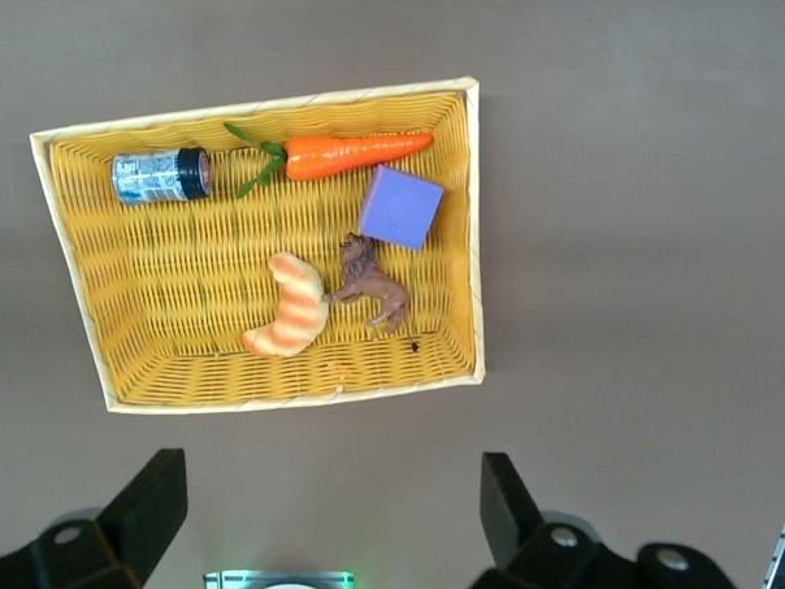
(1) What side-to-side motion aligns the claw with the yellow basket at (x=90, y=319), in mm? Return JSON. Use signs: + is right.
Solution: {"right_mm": -258}
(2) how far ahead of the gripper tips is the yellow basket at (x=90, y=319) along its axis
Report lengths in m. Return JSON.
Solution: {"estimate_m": 0.321}
